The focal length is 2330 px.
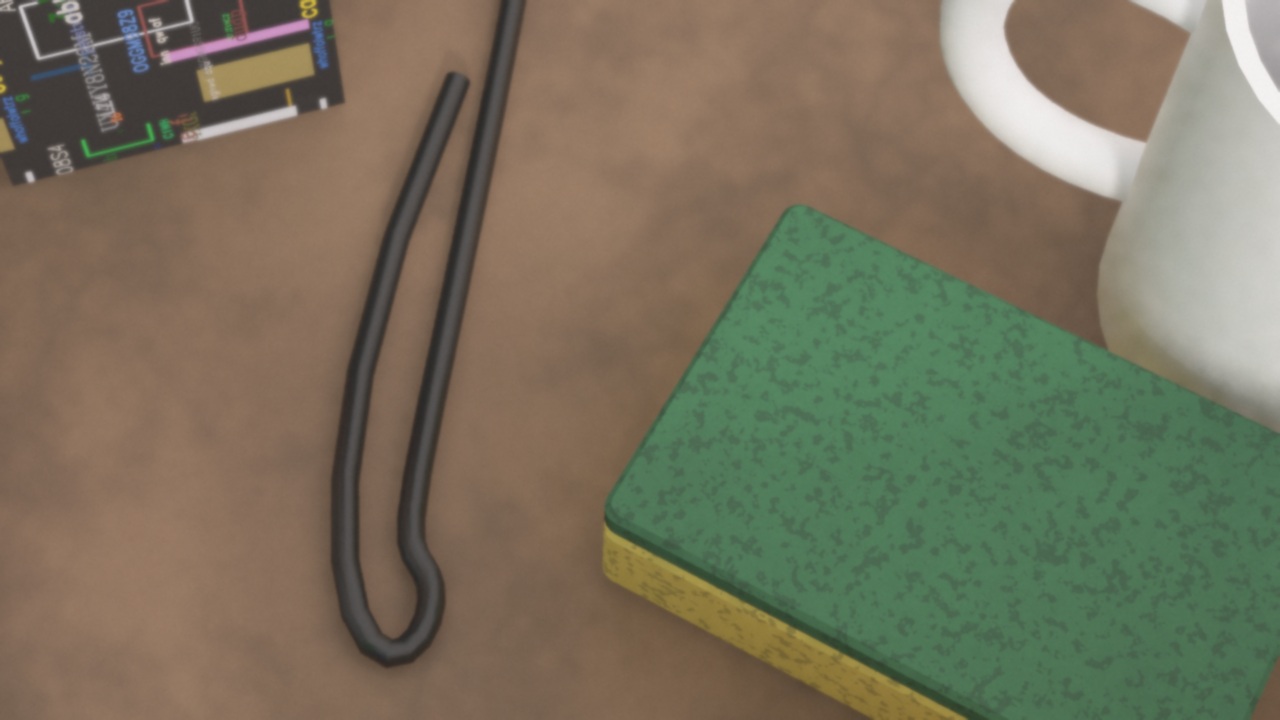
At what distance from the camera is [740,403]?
0.346m

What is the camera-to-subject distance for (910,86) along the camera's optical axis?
40.3cm

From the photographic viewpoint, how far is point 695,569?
336 millimetres

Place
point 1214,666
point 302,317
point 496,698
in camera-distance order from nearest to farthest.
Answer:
1. point 1214,666
2. point 496,698
3. point 302,317

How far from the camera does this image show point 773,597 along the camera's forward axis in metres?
0.332

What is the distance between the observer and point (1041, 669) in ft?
1.077

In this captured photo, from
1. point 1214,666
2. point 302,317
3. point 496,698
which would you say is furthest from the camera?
point 302,317

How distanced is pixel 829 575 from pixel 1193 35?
9.2 centimetres

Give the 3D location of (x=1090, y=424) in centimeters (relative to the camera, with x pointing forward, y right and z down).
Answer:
(34.6, 6.7, 1.0)

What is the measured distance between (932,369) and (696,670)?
0.058m

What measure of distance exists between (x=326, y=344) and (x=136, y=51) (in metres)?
0.055

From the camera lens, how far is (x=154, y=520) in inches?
14.26

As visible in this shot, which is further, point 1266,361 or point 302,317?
point 302,317

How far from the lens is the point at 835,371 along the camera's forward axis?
34.9 centimetres

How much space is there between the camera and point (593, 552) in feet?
1.187

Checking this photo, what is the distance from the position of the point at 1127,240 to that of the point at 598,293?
0.085 meters

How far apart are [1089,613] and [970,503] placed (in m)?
0.023

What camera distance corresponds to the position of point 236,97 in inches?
15.21

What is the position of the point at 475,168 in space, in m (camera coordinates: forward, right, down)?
(0.388, -0.027, -0.032)

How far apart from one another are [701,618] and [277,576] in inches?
2.59

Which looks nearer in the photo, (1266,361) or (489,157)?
(1266,361)

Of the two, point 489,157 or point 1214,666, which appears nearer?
point 1214,666

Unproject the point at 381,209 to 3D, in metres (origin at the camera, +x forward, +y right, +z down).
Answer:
(0.389, -0.043, -0.025)
